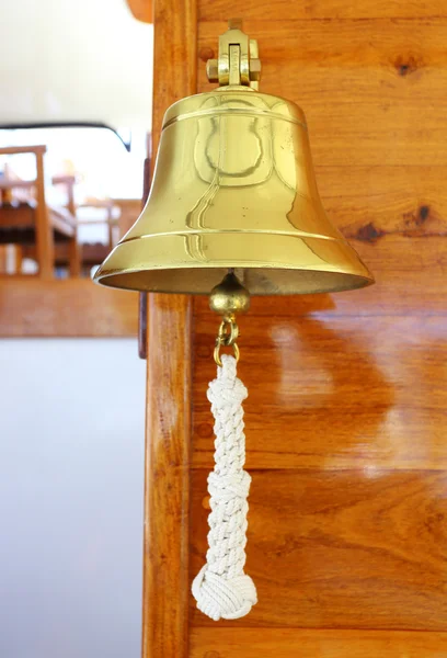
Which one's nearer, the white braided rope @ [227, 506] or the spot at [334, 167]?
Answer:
Closer: the white braided rope @ [227, 506]
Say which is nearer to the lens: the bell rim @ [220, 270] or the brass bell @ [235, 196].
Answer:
That would be the brass bell.
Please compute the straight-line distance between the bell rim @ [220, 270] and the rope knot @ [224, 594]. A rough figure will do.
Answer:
Best guess: 0.24 m.
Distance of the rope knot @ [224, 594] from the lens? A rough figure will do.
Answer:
Approximately 0.71 m.
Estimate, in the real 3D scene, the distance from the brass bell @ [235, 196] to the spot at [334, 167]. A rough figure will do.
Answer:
roughly 0.18 m
